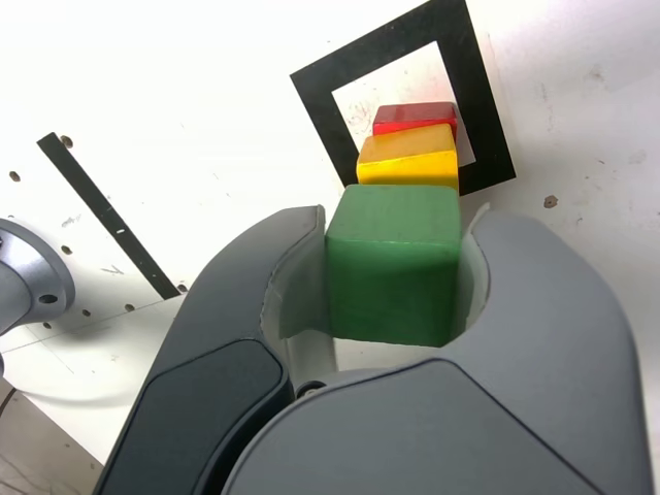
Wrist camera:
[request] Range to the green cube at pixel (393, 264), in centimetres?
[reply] 11.5
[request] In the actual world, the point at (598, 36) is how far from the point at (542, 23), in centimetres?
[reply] 2.7
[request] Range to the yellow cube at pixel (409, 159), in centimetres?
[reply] 15.7
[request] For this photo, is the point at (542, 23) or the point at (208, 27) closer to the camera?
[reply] point at (542, 23)
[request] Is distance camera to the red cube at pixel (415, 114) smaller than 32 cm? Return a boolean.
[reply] true
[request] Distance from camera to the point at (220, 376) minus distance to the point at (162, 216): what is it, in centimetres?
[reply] -22.8
